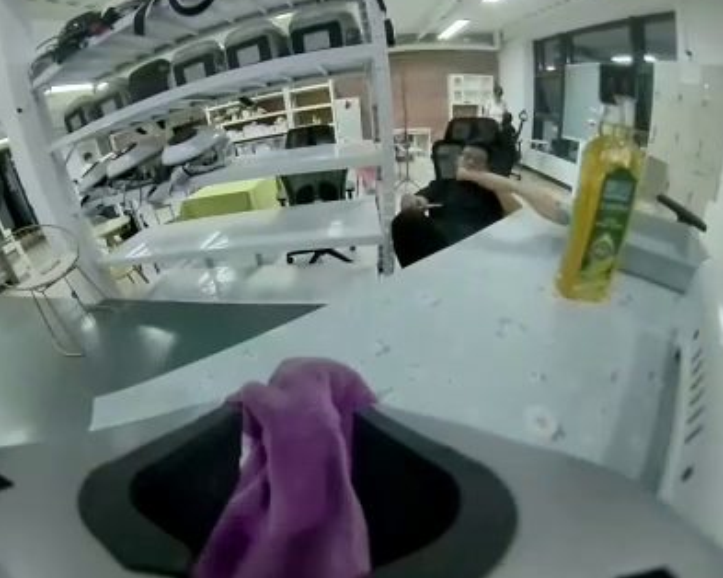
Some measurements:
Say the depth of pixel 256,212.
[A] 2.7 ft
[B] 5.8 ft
B
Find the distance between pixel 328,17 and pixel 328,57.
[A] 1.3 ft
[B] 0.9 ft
B
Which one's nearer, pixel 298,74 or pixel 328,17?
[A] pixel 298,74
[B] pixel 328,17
B
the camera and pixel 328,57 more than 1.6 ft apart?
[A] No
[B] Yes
B
